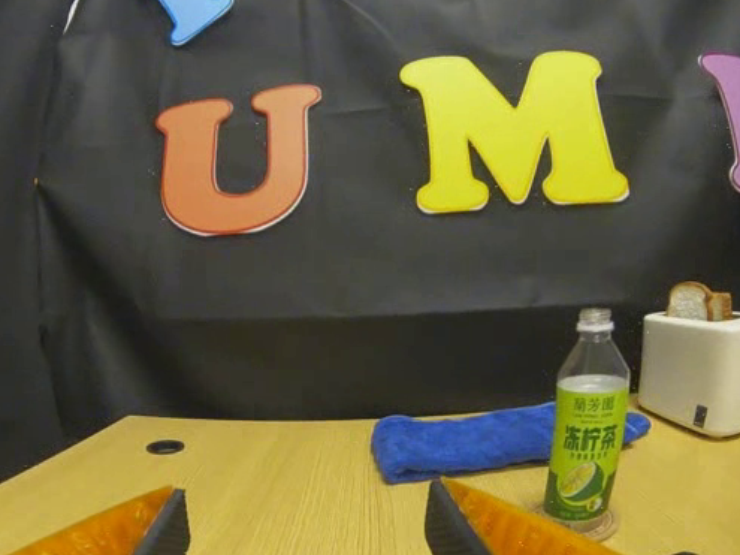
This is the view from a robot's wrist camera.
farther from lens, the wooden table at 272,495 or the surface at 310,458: The surface at 310,458
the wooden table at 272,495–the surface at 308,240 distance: 44.9 cm
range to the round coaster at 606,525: 32.4 cm
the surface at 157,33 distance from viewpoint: 86.0 cm
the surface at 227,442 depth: 62.1 cm
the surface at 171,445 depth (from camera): 59.6 cm
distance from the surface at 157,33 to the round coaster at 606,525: 121.3 cm
